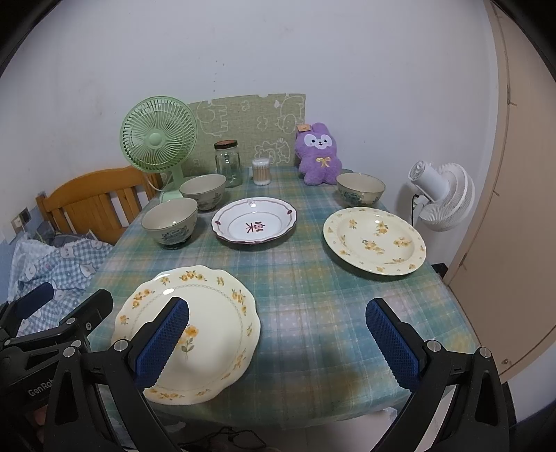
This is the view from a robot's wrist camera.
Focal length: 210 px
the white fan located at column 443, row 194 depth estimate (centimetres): 59.0
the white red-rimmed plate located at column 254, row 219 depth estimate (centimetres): 47.3
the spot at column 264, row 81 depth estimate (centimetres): 55.6
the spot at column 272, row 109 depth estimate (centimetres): 61.8
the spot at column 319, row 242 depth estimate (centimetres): 41.0
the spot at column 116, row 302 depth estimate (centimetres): 29.3
